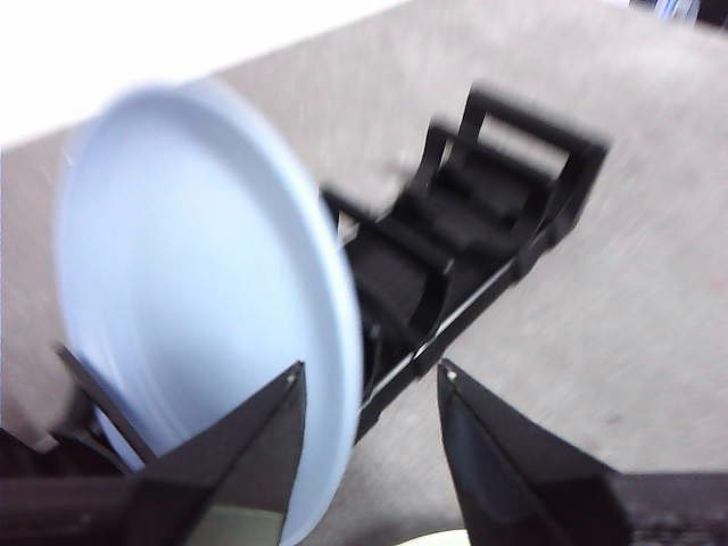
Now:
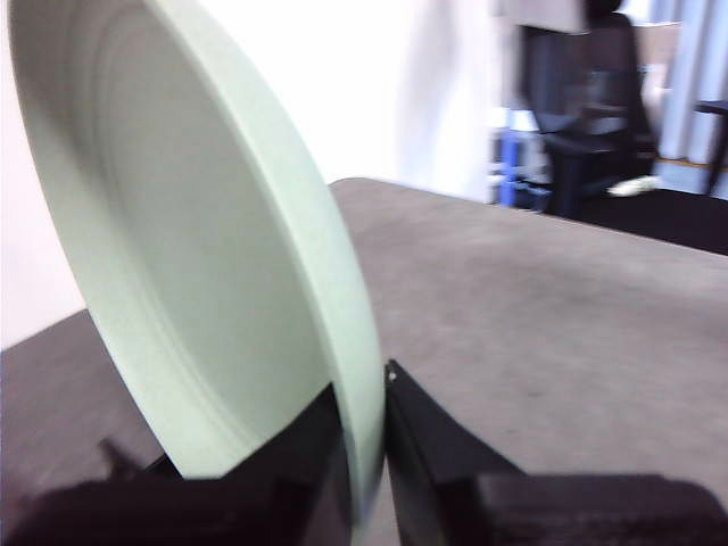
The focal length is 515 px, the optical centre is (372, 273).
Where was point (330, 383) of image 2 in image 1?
on the gripper
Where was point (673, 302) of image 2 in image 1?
out of view
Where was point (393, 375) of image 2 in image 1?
on the gripper
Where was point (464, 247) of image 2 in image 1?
[653, 65]
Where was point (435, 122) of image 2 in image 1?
out of view
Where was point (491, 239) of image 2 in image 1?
[684, 61]
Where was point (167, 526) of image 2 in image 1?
on the gripper
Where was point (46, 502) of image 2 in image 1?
on the gripper
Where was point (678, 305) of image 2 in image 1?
out of view
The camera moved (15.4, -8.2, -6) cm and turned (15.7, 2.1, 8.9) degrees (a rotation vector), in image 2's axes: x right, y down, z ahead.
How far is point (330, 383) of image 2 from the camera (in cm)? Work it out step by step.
In image 1: it moves with the camera, so can't triangulate
Estimated depth ≈ 11.3 cm
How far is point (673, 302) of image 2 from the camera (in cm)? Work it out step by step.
In image 1: out of view, so can't triangulate
Estimated depth ≈ 60.8 cm
